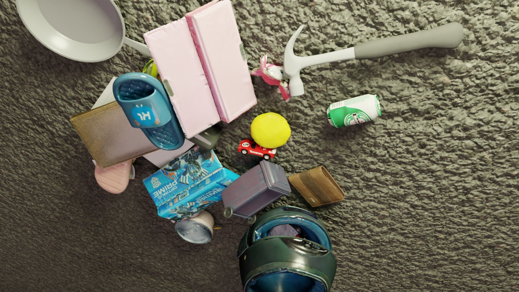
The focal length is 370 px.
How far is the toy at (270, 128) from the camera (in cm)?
84.7
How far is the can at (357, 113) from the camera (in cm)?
75.9
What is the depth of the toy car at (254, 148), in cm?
89.1
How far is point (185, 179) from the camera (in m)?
0.950
